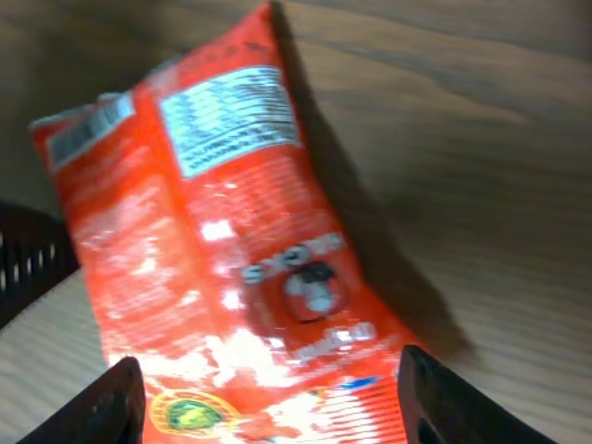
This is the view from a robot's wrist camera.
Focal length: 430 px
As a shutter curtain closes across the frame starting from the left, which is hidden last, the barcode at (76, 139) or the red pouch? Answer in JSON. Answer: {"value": "the red pouch"}
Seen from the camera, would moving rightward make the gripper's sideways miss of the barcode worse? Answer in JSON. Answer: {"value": "yes"}
